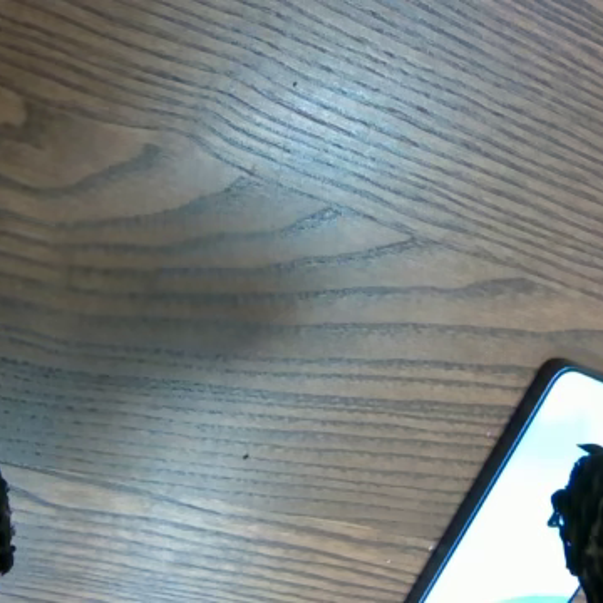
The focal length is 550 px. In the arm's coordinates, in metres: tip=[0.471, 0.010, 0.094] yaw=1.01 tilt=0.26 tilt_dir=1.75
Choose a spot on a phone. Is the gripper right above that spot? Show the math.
Phone: pixel (494, 563)
Spot straight below the gripper: (215, 318)
Gap right in the image ≈ 0.122 m
Gap up in the image ≈ -0.118 m
Image right, in the arm's axes = (cos(yaw), sin(yaw)) = (cos(1.01), sin(1.01)) = (0.532, 0.847)
Image up, in the arm's axes = (-sin(yaw), cos(yaw)) = (-0.847, 0.532)
Move = gap right × image right + gap up × image up = 0.122 × (0.532, 0.847) + (-0.118) × (-0.847, 0.532) = (0.165, 0.041) m
New position = tip + move = (0.471, 0.010) + (0.165, 0.041) = (0.636, 0.051) m
Distance to move = √(0.165² + 0.041²) = 0.170 m
Lined up (within 0.02 m)? 0.170 ≥ 0.02, so no
